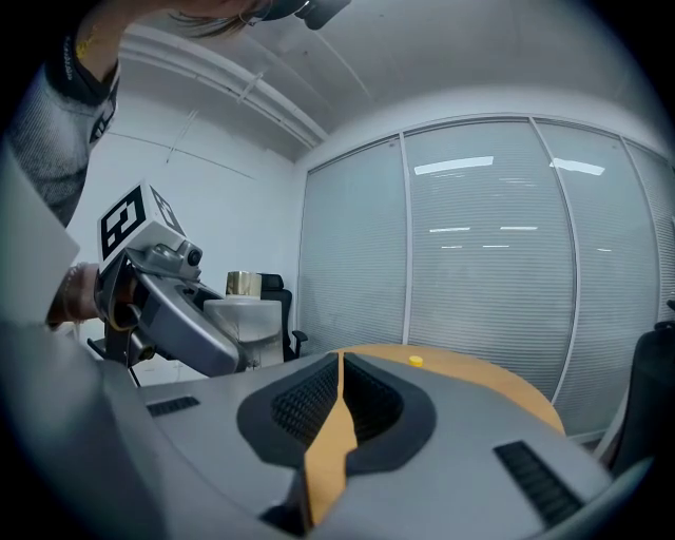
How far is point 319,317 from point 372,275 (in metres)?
0.633

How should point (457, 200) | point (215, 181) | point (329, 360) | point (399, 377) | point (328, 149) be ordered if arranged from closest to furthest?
point (399, 377) → point (329, 360) → point (457, 200) → point (215, 181) → point (328, 149)

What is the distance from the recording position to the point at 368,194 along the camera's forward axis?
47.19 inches

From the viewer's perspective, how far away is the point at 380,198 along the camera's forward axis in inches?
44.92

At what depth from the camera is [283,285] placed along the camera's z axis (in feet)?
4.989

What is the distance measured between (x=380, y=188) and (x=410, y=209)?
31.6 centimetres

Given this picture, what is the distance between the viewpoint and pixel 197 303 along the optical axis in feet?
0.453

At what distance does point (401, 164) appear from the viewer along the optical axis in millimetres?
1051

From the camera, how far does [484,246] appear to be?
2.407 ft

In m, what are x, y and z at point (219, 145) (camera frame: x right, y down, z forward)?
(-1.196, -1.268, 1.118)

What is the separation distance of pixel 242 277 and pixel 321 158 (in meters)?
1.899

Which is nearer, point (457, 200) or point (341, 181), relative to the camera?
point (457, 200)

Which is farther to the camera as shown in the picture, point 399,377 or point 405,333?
point 405,333

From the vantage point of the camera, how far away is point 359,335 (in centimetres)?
116.3

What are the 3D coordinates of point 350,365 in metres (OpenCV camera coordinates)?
(0.007, 0.062, 0.096)

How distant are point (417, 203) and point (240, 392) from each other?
121.3 cm

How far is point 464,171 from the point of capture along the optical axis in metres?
0.793
